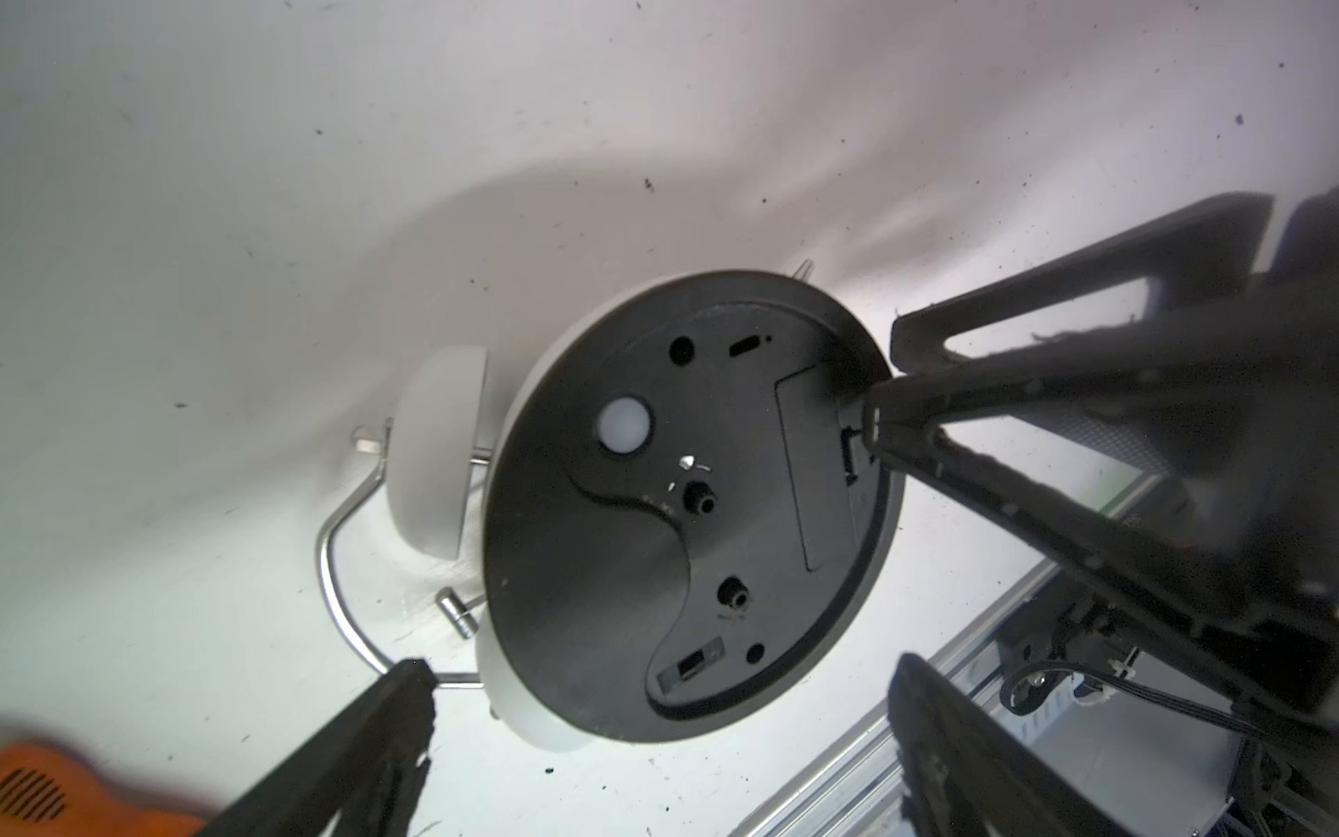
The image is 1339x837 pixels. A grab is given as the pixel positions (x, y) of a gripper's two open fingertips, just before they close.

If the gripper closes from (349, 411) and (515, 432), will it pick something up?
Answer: Yes

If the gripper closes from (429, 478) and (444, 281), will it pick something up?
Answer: No

